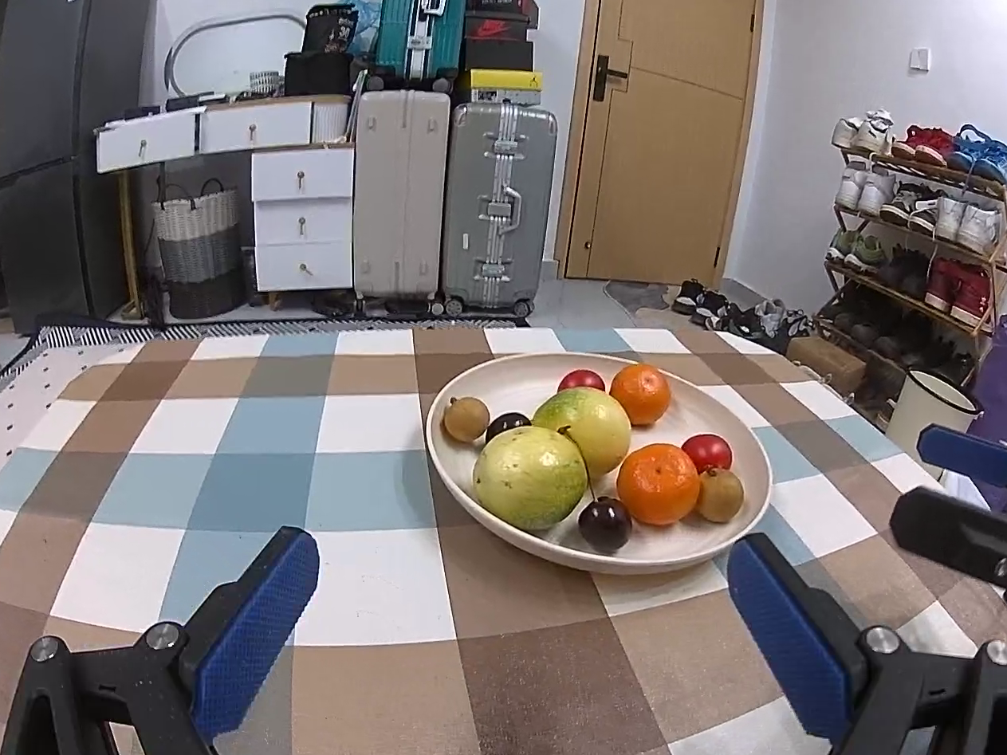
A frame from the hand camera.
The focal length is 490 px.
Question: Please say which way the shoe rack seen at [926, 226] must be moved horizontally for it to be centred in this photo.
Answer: Left.

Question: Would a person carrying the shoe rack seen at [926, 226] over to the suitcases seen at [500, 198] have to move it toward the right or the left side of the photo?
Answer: Left.

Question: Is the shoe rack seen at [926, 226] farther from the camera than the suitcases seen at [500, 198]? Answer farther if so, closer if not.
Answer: Closer.

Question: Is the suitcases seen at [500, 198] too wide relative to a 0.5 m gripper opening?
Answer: No.

